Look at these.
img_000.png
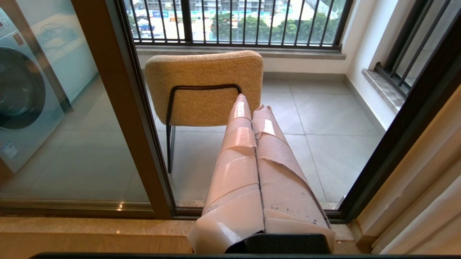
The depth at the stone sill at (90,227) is 116 cm.
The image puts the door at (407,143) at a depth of 77 cm.
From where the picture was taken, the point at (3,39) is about 61 cm away.
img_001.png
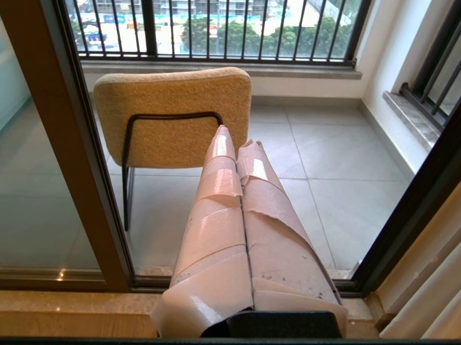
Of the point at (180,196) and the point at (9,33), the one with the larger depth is the point at (180,196).
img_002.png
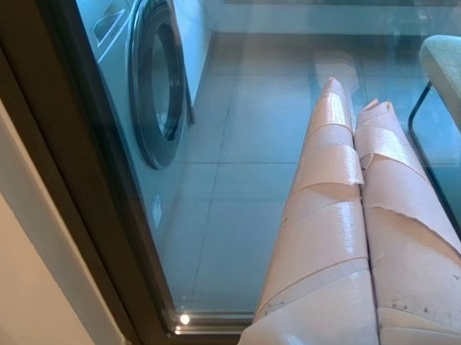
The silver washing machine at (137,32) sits 65 cm from the camera.
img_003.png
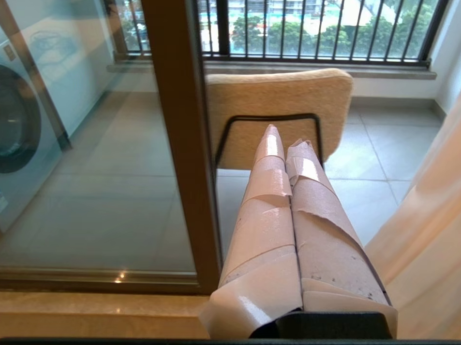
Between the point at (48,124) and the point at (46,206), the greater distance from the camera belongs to the point at (46,206).
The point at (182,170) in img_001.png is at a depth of 179 cm.
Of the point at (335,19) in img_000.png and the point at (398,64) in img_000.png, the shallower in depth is the point at (398,64) in img_000.png.
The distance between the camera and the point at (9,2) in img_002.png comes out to 57 cm.
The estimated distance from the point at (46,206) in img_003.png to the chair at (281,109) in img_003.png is 77 cm.
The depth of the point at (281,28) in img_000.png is 215 cm.
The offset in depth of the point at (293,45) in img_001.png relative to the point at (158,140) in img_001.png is 110 cm.
